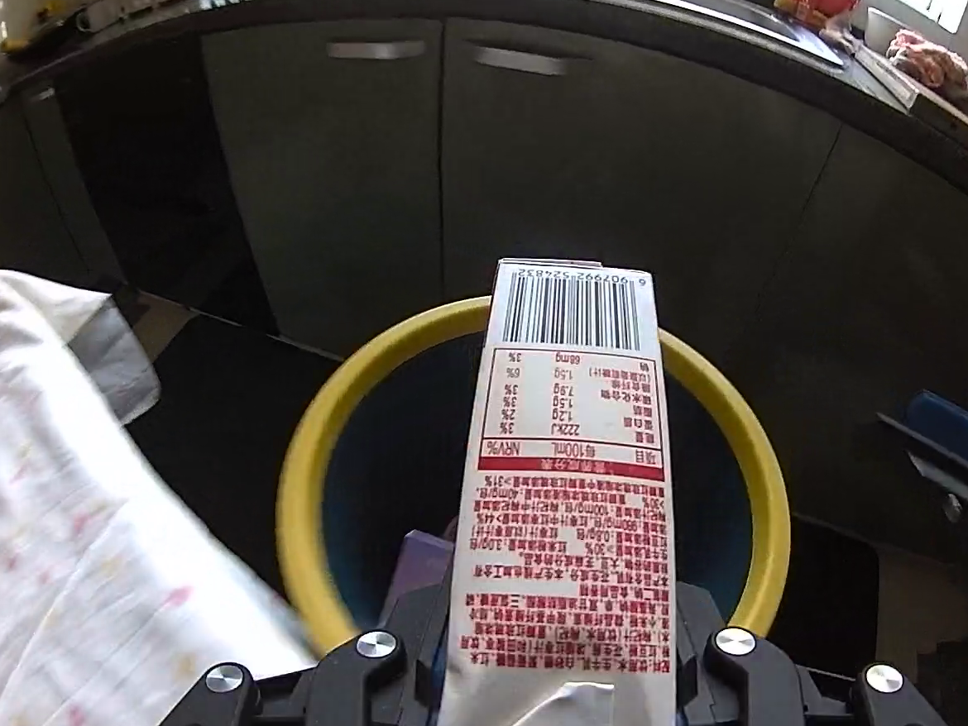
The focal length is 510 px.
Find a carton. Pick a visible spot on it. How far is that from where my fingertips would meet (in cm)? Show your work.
Where the fingertips would meet: at (544, 559), depth ≈ 13.1 cm
Carton: at (563, 527), depth ≈ 8.2 cm
Ahead = object depth - fingertip depth = 8.2 - 13.1 = -4.9 cm
Right of the fingertips ≈ 0.3 cm
Down from the fingertips ≈ -1.8 cm
Distance = √(ahead² + right² + down²) = √((-4.9)² + 0.3² + (-1.8)²) = 5.2 cm
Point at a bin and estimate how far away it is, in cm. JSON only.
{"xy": [766, 509], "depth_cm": 22.4}
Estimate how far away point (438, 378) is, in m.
0.284
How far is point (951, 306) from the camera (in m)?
0.447
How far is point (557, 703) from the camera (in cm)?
6.7
